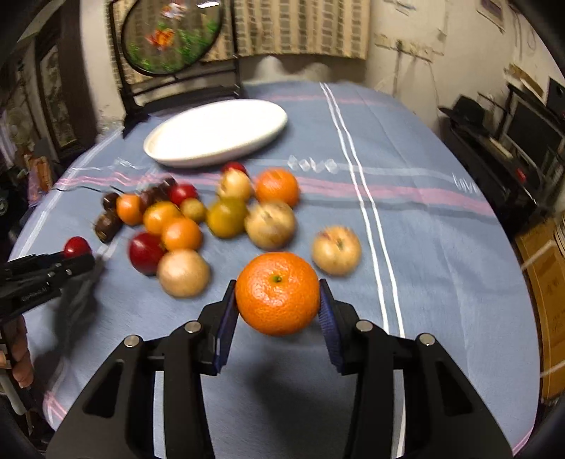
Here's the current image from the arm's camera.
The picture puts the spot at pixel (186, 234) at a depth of 17.9 cm.
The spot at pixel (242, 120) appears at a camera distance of 38.0 cm.
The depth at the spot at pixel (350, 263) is 15.8 cm.
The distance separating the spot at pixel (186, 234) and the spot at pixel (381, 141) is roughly 31.3 cm.
